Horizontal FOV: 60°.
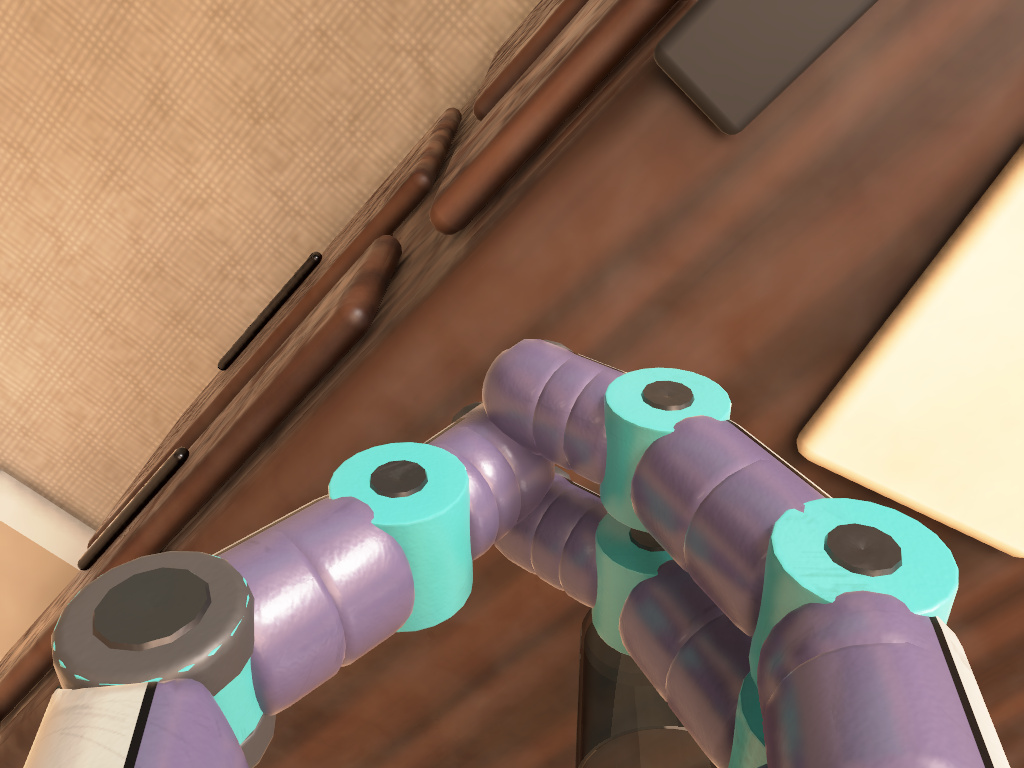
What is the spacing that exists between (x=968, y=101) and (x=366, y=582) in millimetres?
364

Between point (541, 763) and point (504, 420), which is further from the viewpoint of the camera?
point (541, 763)

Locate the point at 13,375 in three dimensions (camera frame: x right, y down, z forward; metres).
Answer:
(-0.755, -0.013, 1.349)

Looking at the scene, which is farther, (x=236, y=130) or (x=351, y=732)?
(x=236, y=130)

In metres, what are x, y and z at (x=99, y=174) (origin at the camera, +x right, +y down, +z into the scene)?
(-0.554, -0.281, 1.195)

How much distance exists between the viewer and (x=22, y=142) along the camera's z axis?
3.869 feet

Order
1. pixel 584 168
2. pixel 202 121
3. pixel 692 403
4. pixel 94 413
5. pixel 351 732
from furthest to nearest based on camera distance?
pixel 94 413 > pixel 202 121 > pixel 351 732 > pixel 584 168 > pixel 692 403

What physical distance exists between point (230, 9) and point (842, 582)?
1184 millimetres

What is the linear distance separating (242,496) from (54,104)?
2.990ft

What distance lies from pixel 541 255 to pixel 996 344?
0.204 metres

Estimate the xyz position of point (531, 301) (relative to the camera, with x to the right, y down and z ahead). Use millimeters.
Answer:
(9, -38, 412)

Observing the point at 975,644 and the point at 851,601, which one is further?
the point at 975,644

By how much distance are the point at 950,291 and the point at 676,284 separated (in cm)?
11.6

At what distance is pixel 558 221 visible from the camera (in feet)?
1.290

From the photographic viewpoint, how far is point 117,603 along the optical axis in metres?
0.080

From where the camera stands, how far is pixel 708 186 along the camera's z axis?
1.256ft

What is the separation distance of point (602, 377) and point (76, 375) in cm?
141.2

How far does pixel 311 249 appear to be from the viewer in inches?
48.52

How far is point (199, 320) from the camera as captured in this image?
129.1cm

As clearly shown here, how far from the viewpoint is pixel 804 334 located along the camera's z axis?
16.28 inches

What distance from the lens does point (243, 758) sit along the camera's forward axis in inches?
2.89

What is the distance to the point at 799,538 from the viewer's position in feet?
0.246

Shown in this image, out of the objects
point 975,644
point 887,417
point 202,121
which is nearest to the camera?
point 887,417
